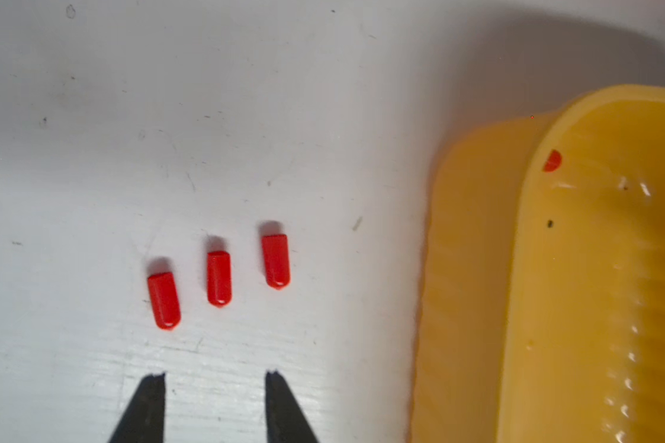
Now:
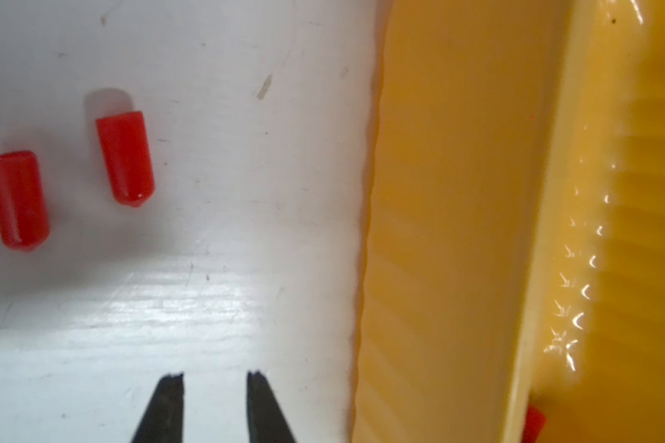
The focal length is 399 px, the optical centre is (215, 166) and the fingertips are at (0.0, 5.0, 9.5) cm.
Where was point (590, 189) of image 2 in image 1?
[622, 318]
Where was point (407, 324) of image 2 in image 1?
[445, 390]
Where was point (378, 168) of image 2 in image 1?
[427, 279]
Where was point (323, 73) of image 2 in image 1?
[394, 216]
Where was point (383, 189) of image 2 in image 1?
[430, 293]
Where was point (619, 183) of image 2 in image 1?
[644, 314]
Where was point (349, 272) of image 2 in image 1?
[407, 353]
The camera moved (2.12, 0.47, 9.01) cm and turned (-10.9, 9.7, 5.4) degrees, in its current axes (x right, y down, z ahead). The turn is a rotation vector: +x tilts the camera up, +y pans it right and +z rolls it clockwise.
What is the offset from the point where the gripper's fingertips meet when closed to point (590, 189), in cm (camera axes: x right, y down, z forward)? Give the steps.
Same point in image 1: (622, 318)
Lens distortion: small
With the camera's turn undone = (622, 318) rotated by (10.9, -9.7, -5.4) degrees = (498, 193)
Disparity in x = 498 - 590 = -92 px
Pixels from centre = 498 - 215 = 283 px
Depth = (focal length · move right - pixels from centre · move ahead) / disparity = (399 · 2.12 - 283 · 9.01) / (-92) = (845.88 - 2549.83) / (-92) = -1703.95 / (-92) = 18.5 cm
Right of the camera = (x - centre x) · depth / focal length = (590 - 215) · 18.5 / 399 = 17.4 cm
Down from the camera = (y - centre y) · depth / focal length = (189 - 166) · 18.5 / 399 = 1.1 cm
Offset = (right, down, depth) - fingertips = (17.4, 1.1, 18.5) - (0.0, 5.0, 9.5) = (17.4, -3.9, 9.0) cm
Would closing now pinch that exact spot? no
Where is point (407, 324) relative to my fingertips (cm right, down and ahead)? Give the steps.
Same point in image 1: (445, 390)
Lens distortion: small, but non-square pixels can throw off triangulation
Depth ≈ 12.0 cm
Right of the camera ≈ 5.8 cm
Down from the camera ≈ 4.5 cm
Offset = (right, down, depth) - fingertips = (5.8, 4.5, 12.0) - (0.0, 5.0, 9.5) = (5.8, -0.5, 2.5) cm
Would closing now pinch that exact spot? no
